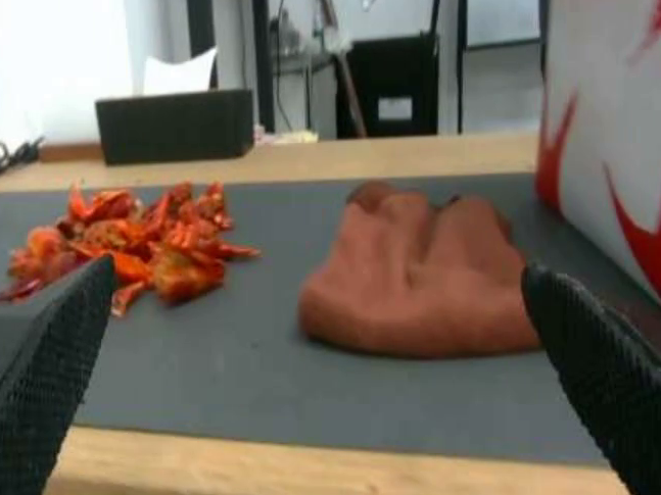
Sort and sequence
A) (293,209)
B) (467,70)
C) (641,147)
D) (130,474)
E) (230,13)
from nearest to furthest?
(130,474), (641,147), (293,209), (230,13), (467,70)

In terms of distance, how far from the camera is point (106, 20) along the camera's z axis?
82.6cm

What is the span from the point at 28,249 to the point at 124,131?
1.355ft

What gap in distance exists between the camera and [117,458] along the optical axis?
0.667 feet

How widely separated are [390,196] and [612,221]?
157 millimetres

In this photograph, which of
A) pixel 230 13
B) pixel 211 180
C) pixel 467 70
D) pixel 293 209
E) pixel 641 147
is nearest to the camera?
pixel 641 147

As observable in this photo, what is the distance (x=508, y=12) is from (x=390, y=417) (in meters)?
2.530

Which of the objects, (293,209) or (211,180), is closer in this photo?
(293,209)

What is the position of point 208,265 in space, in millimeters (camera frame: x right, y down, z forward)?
(-86, 10, 342)

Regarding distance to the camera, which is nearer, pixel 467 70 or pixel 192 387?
pixel 192 387

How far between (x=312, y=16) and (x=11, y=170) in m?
2.240

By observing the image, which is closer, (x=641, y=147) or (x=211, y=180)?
(x=641, y=147)

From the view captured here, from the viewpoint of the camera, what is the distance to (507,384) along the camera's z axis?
0.799 feet

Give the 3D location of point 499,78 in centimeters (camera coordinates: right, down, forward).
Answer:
(82.7, -63.4, 258.7)

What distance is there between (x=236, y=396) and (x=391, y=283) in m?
0.110

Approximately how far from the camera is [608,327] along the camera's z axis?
0.100 metres

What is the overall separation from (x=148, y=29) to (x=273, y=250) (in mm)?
653

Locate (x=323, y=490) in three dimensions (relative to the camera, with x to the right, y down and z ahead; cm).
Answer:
(-0.3, 7.0, 19.0)

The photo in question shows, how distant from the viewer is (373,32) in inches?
110.57

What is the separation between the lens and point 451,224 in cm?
36.5

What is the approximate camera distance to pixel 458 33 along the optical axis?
2.532 m

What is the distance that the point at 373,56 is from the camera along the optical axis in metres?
2.757

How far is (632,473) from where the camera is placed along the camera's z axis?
96 millimetres
